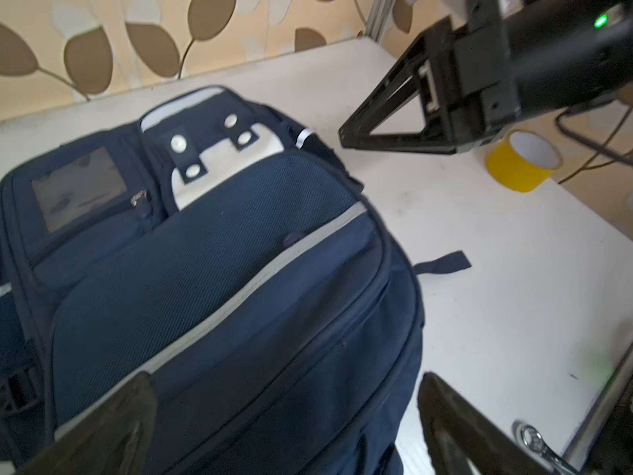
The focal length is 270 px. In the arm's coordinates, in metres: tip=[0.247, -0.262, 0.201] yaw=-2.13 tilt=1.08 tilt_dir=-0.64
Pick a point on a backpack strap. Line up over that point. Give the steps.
Backpack strap: pixel (451, 263)
Going straight down, the gripper lands at: (272, 400)
Offset right in the picture ≈ 0.246 m
Offset up in the picture ≈ 0.161 m
Picture right, in the arm's axes = (cos(yaw), sin(yaw)) = (cos(-2.13), sin(-2.13)) = (-0.531, -0.848)
Picture up, in the arm's axes = (-sin(yaw), cos(yaw)) = (0.848, -0.531)
Move = offset right × picture right + offset up × picture up = 0.246 × (-0.531, -0.848) + 0.161 × (0.848, -0.531) = (0.006, -0.294) m
New position = tip + move = (0.247, -0.262) + (0.006, -0.294) = (0.253, -0.556) m
Length of the move = √(0.006² + (-0.294)²) = 0.294 m
Lined up to begin with (within 0.02 m)? 0.294 ≥ 0.02, so no
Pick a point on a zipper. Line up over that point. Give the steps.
Zipper: pixel (139, 203)
Going straight down, the gripper lands at: (272, 400)
Offset right in the picture ≈ -0.129 m
Offset up in the picture ≈ 0.157 m
Picture right, in the arm's axes = (cos(yaw), sin(yaw)) = (cos(-2.13), sin(-2.13)) = (-0.531, -0.848)
Picture up, in the arm's axes = (-sin(yaw), cos(yaw)) = (0.848, -0.531)
Move = offset right × picture right + offset up × picture up = -0.129 × (-0.531, -0.848) + 0.157 × (0.848, -0.531) = (0.202, 0.026) m
New position = tip + move = (0.247, -0.262) + (0.202, 0.026) = (0.449, -0.236) m
Length of the move = √(0.202² + 0.026²) = 0.204 m
Lined up to begin with (within 0.02 m)? 0.204 ≥ 0.02, so no
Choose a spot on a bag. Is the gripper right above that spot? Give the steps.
Bag: pixel (187, 249)
Going straight down, the gripper lands at: (272, 400)
Offset right in the picture ≈ -0.066 m
Offset up in the picture ≈ 0.093 m
Picture right, in the arm's axes = (cos(yaw), sin(yaw)) = (cos(-2.13), sin(-2.13)) = (-0.531, -0.848)
Picture up, in the arm's axes = (-sin(yaw), cos(yaw)) = (0.848, -0.531)
Move = offset right × picture right + offset up × picture up = -0.066 × (-0.531, -0.848) + 0.093 × (0.848, -0.531) = (0.114, 0.007) m
New position = tip + move = (0.247, -0.262) + (0.114, 0.007) = (0.361, -0.255) m
Length of the move = √(0.114² + 0.007²) = 0.114 m
Lined up (within 0.02 m)? 0.114 ≥ 0.02, so no
